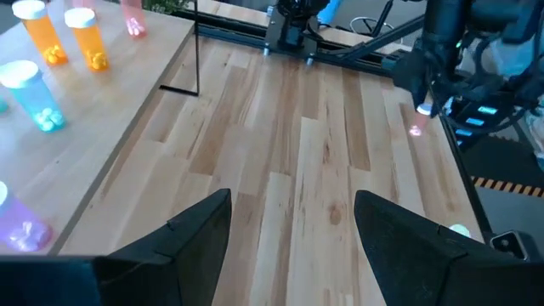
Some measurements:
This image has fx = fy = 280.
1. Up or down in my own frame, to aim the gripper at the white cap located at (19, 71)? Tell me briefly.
It's up.
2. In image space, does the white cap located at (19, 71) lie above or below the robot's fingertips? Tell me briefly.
The white cap located at (19, 71) appears above the robot's fingertips in the photo.
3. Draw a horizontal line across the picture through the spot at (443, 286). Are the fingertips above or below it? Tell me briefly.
The fingertips appear above the spot at (443, 286) in the picture.
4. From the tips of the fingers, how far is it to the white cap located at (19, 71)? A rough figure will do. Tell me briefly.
Looks like 0.26 m.
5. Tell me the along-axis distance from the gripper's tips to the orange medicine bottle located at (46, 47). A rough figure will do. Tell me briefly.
0.23 m.
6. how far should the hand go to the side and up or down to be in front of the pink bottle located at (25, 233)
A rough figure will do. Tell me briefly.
It needs 0.18 m to the left and 0.06 m down.
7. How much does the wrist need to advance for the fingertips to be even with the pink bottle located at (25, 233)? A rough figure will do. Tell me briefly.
I'd say 0.06 m.
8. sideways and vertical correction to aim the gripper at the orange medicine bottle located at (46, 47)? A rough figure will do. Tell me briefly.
Approximately 0.26 m to the left and 0.07 m up.
